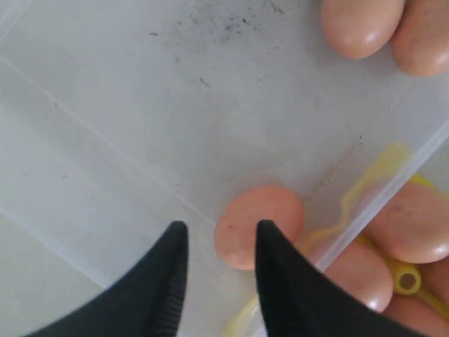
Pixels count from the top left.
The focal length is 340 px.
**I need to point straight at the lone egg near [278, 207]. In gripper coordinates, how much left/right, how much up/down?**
The gripper should go 3.3 centimeters to the right and 2.8 centimeters down.

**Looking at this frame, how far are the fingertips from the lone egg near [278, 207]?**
It measures 8.8 centimeters.

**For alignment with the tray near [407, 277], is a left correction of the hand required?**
No.

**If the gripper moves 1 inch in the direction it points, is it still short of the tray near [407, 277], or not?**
Yes.

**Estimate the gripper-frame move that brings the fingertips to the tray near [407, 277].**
Using the gripper's own axes, the move from the fingertips to the tray near [407, 277] is 10.2 centimeters to the right, 5.8 centimeters down and 5.3 centimeters forward.

